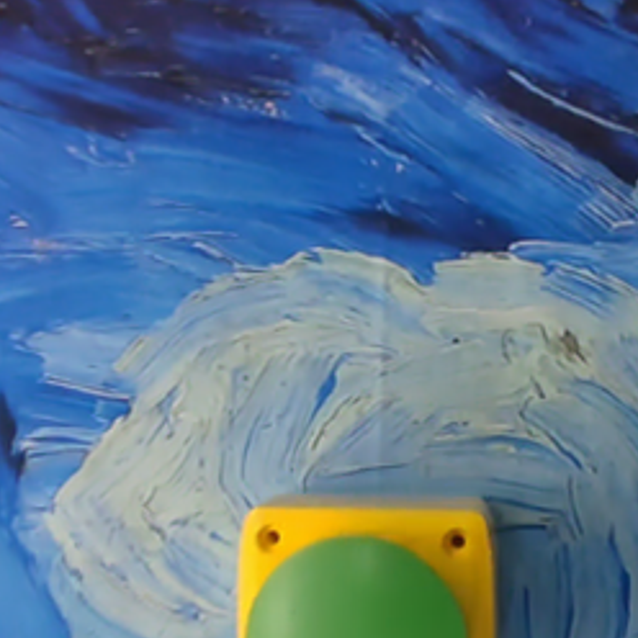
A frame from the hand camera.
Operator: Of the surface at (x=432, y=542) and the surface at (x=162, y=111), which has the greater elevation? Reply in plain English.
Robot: The surface at (x=432, y=542) is higher.
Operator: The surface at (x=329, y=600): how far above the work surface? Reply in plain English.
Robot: It's 8.5 centimetres up.
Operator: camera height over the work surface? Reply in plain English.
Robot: It's 38.2 centimetres up.
